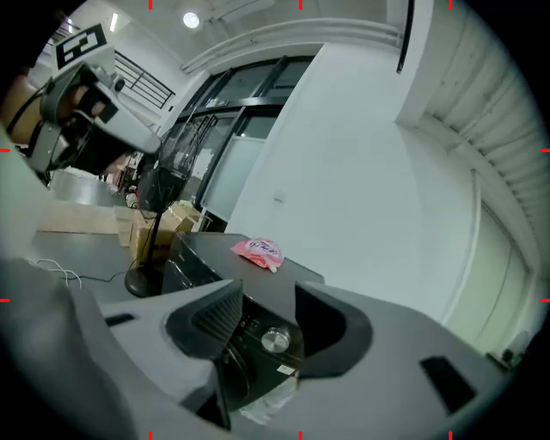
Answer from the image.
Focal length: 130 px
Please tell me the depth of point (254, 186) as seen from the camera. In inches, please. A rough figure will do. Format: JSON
{"answer_in": 47}

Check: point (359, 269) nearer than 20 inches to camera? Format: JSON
{"answer": false}

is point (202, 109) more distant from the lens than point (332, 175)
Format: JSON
{"answer": true}

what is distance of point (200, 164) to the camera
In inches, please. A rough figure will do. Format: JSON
{"answer_in": 79}

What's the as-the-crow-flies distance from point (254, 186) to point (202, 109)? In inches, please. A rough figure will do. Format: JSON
{"answer_in": 103}

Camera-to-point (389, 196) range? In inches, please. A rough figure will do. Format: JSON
{"answer_in": 31}

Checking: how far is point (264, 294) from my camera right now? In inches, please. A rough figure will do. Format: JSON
{"answer_in": 13}

